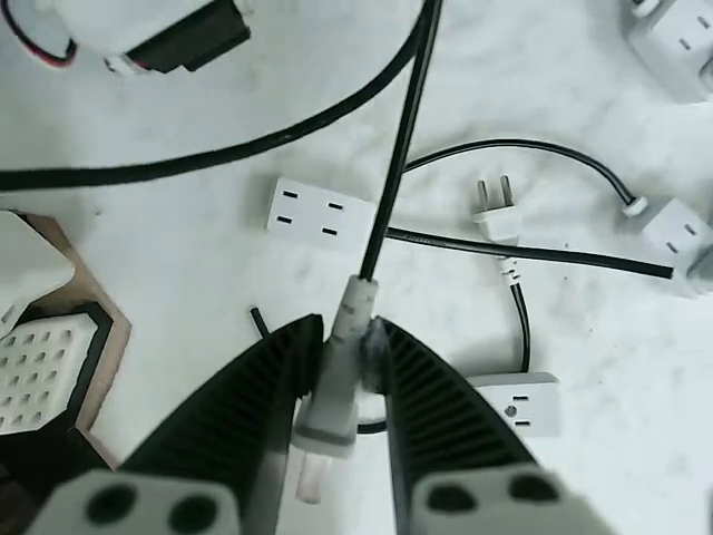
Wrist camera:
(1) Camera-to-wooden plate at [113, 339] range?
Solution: I'd estimate 24.5cm.
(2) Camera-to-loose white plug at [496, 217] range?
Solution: I'd estimate 24.1cm.
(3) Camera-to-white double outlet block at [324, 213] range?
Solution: I'd estimate 22.9cm.
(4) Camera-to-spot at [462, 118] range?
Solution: I'd estimate 24.6cm.
